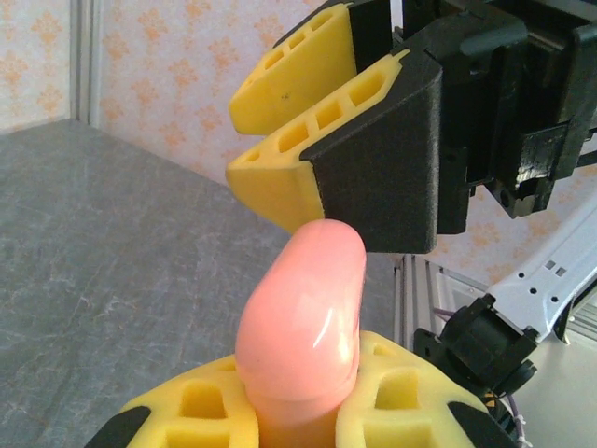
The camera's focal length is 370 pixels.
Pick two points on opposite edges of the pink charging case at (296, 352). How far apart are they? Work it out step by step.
Actual size ≈ 4.3 cm
Opposite edges: (292, 424), (306, 224)
Size in the image = √((306 − 292)² + (424 − 224)²) = 200 px
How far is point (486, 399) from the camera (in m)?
0.402
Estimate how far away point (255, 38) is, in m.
0.628
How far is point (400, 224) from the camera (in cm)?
11.0
